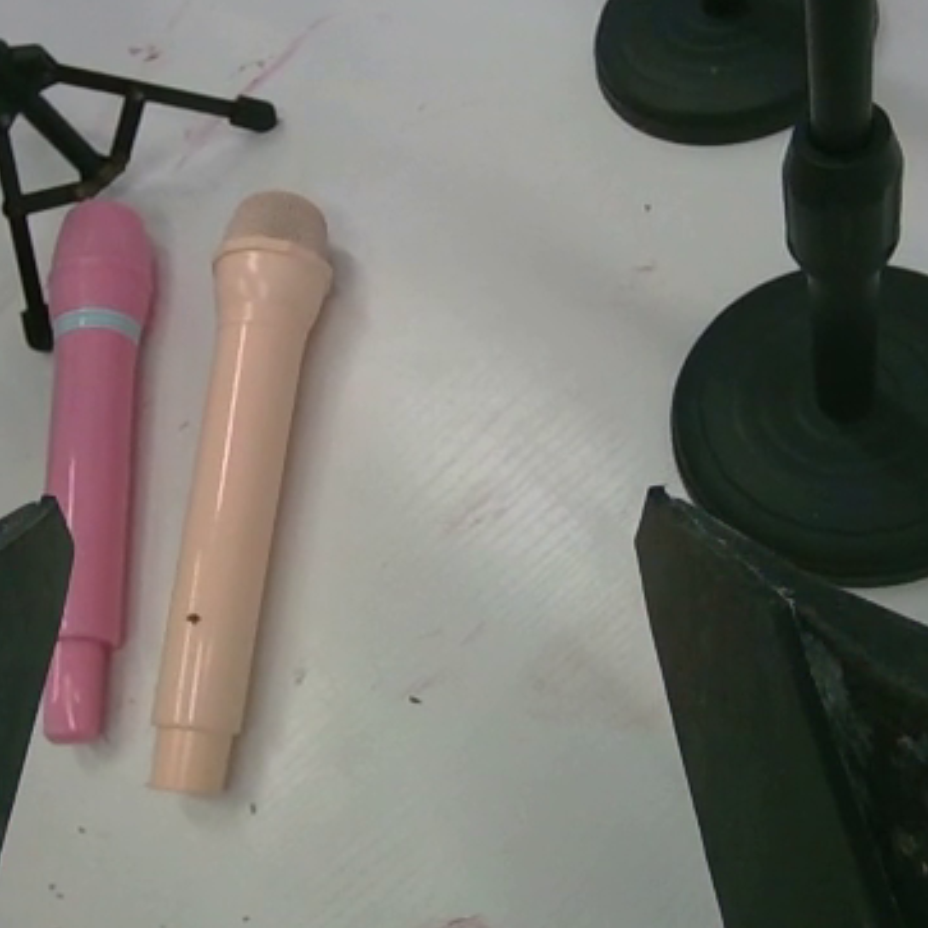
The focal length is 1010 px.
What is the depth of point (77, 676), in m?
0.370
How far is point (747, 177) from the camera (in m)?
0.382
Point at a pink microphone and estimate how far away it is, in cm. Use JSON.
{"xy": [98, 285], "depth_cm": 43.4}
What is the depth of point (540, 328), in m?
0.387
